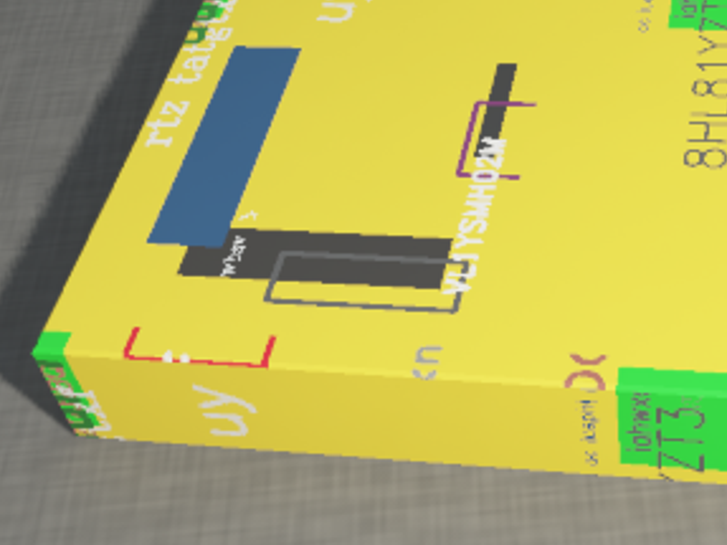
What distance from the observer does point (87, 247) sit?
279mm

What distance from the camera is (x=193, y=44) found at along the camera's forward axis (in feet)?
1.050

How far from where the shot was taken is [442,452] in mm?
258

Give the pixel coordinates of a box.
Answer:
[469, 155]

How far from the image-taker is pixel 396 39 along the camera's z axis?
1.018 feet

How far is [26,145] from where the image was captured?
1.141 ft

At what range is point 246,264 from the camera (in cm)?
26.9
